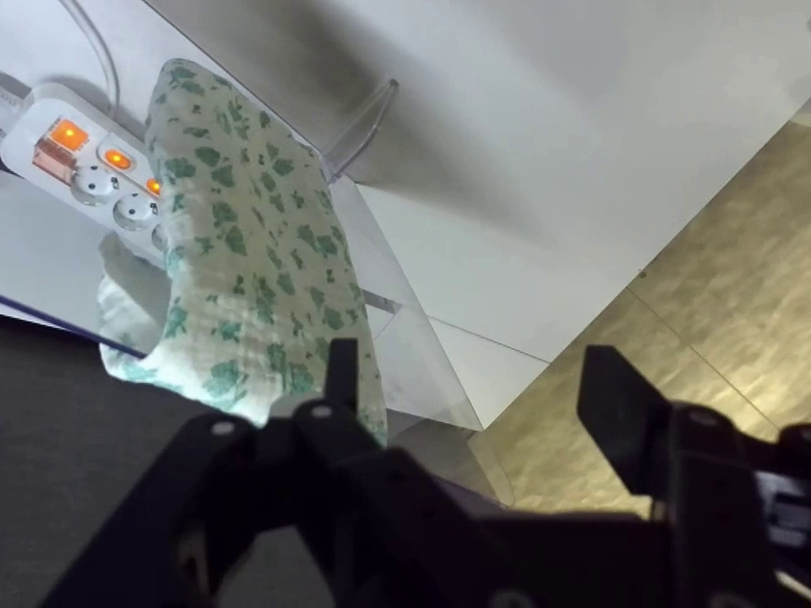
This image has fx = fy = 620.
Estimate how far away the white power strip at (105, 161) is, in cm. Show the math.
True size ≈ 7.9 cm
Endpoints: (75, 208), (126, 131)
Apparent size = √((126 - 75)² + (208 - 131)²) = 92 px
Distance from the camera = focal length · true size / apparent size = 620 · 7.9 / 92 = 53.2 cm
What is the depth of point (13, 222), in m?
0.574
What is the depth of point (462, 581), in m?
0.072
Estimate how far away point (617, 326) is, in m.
2.269
